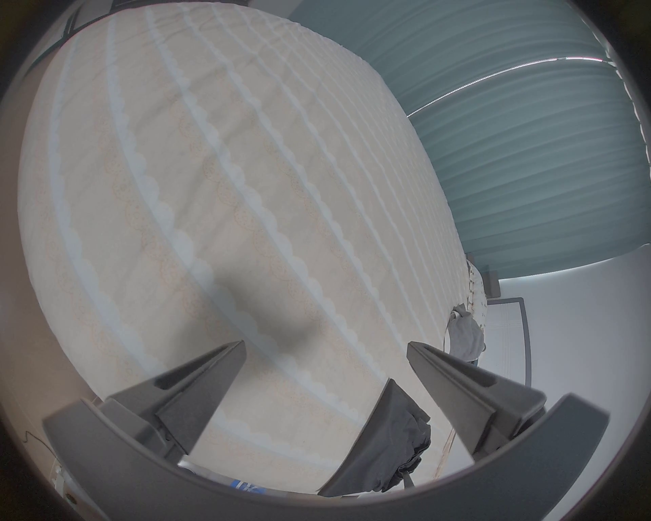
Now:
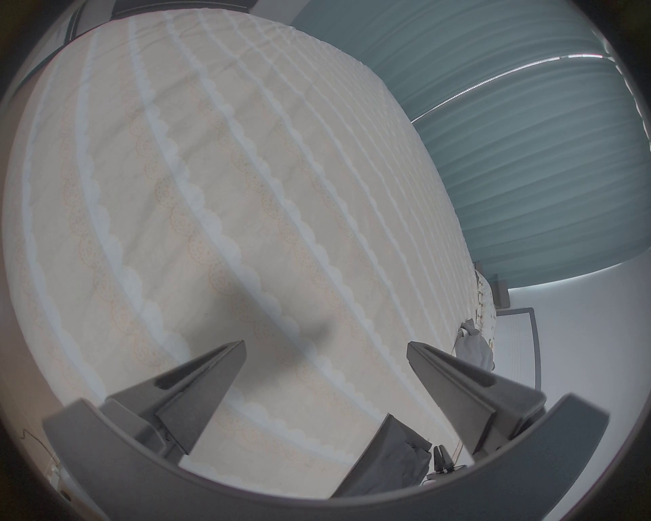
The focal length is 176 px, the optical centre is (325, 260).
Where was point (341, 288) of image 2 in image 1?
[353, 258]
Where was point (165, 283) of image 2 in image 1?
[215, 244]
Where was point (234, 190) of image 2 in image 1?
[268, 172]
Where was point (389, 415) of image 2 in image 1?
[390, 379]
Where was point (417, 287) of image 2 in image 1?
[413, 266]
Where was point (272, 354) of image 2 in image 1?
[301, 309]
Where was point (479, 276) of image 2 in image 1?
[470, 266]
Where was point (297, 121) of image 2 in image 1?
[313, 116]
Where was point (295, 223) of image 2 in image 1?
[316, 202]
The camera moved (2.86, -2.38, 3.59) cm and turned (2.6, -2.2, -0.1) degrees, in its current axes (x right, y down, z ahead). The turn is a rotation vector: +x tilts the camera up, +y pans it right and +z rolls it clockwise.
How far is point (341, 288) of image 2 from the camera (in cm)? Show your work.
Match in image 1: (353, 258)
Lens distortion: small
Without the rotation = (353, 258) rotated by (-2.6, 2.2, 0.1) degrees = (360, 266)
Disparity in y = 266 - 288 = -22 px
Pixels from centre = 266 - 260 = 6 px
Depth = (focal length * move down - pixels from centre * move ahead) / disparity = (176 * (-2.38) - 6 * 3.59) / (-22) = (-418.88 - 21.54) / (-22) = -440.42 / (-22) = 20.0 cm
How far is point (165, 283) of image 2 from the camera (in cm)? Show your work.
Match in image 1: (215, 244)
Lens distortion: too large to triangulate
Estimated depth ~ 9.9 cm
